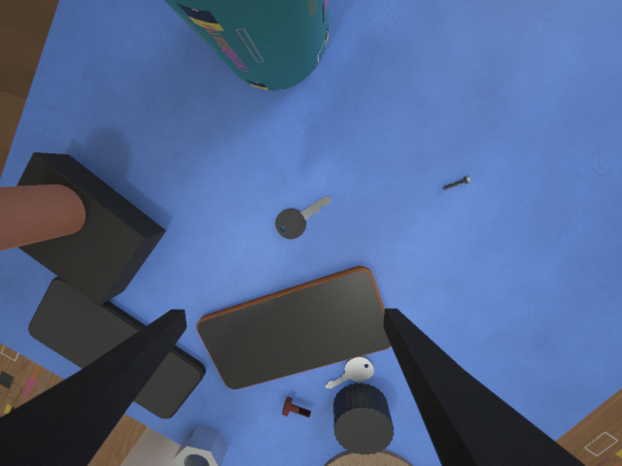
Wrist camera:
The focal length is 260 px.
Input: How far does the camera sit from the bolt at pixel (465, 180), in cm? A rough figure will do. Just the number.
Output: 18
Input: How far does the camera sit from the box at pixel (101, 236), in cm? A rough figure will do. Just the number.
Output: 19
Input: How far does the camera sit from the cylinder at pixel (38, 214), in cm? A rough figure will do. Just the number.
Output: 15
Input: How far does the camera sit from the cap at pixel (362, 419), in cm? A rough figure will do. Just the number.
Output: 21
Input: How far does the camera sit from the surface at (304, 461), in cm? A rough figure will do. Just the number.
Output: 26
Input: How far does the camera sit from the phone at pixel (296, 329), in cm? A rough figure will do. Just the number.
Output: 21
